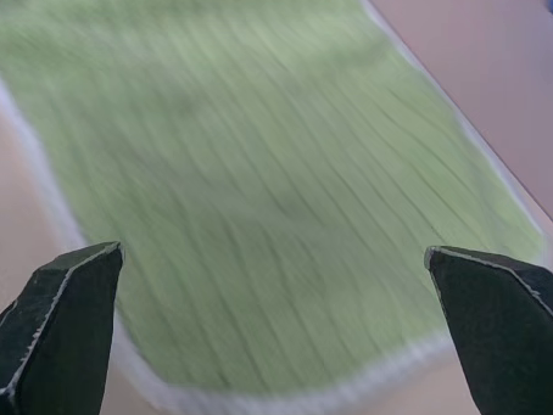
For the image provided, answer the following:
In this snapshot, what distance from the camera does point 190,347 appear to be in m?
0.16

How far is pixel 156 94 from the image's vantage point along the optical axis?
213mm

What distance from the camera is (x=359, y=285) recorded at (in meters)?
0.20

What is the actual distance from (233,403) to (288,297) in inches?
1.71

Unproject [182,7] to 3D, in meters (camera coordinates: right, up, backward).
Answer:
(-0.050, 0.106, -0.252)

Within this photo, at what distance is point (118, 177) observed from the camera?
184 mm

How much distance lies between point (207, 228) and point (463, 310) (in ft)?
0.36

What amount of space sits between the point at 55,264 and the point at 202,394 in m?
0.09

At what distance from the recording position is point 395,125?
26.2cm

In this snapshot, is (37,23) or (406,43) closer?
(37,23)

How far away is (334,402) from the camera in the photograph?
168 millimetres

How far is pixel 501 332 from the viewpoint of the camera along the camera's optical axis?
0.08 metres

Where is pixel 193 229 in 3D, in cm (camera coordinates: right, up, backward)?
(-3.2, -0.8, -18.2)

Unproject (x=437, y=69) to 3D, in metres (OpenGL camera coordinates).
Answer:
(0.102, 0.088, -0.314)

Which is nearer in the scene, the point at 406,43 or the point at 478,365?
the point at 478,365

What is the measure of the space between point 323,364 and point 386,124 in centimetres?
13.9

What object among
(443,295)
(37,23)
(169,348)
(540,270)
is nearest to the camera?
(540,270)

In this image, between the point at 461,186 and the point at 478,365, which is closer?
the point at 478,365

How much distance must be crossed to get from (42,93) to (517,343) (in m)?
0.19

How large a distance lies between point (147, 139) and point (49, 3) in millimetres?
91

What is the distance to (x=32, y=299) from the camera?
6.6 cm

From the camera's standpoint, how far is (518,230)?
25.5cm

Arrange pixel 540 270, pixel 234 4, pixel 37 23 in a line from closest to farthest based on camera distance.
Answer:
pixel 540 270
pixel 37 23
pixel 234 4
